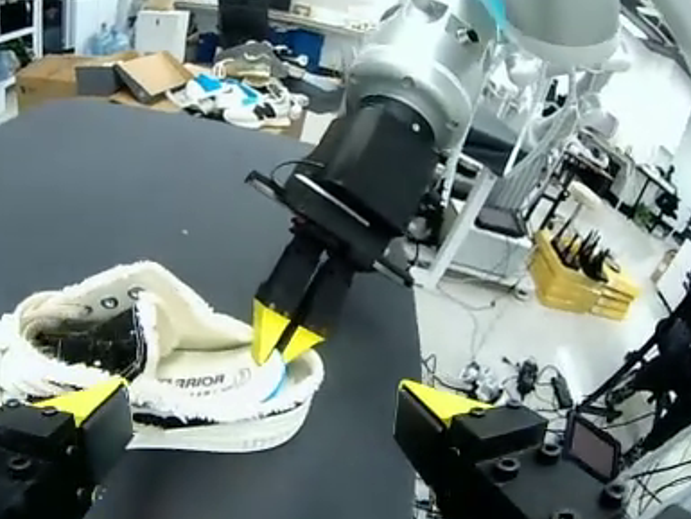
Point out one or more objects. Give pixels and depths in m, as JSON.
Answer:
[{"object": "sneaker", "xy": [121, 360], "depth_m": 0.150}]

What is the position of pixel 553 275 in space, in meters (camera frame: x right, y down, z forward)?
(1.148, 0.090, 1.849)

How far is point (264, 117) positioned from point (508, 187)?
1.21 metres

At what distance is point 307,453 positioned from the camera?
235 mm

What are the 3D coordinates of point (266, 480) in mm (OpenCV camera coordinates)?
(-44, 143, 211)

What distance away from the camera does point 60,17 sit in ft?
7.69

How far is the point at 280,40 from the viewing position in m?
3.47

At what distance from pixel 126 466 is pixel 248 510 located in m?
0.08

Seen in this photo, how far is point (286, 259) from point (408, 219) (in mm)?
83

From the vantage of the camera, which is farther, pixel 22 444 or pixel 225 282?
pixel 225 282

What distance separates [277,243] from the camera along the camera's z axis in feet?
1.28

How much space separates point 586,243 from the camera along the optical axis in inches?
73.17

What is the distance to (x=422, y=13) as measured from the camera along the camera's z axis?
0.765 ft

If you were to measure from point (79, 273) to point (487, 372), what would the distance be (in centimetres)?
138.0

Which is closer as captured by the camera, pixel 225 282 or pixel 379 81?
pixel 379 81

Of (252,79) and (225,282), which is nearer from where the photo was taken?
(225,282)

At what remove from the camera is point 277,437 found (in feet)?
0.74

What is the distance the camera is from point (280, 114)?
4.140 ft
